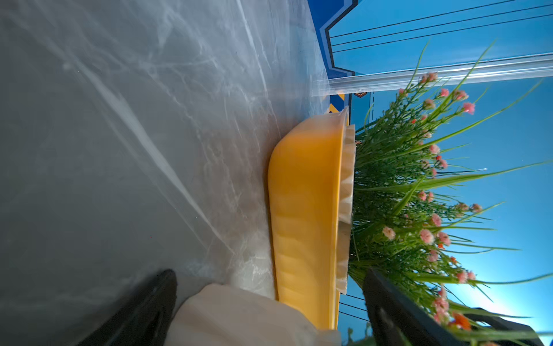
Input: Would you say the shallow yellow storage box at pixel (314, 155) is less than 0.06 m from the gripper's fingertips? Reply YES or NO.
Output: NO
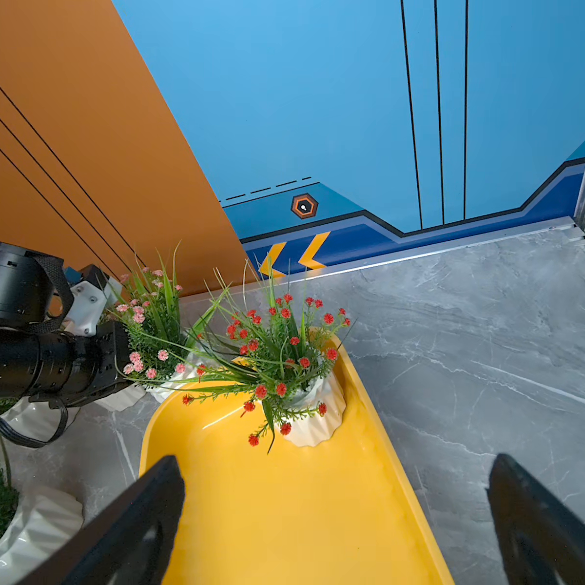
Input: Would you say the shallow yellow storage box at pixel (301, 515) is less than 0.7 m from the gripper's fingertips? Reply YES or NO.
Output: YES
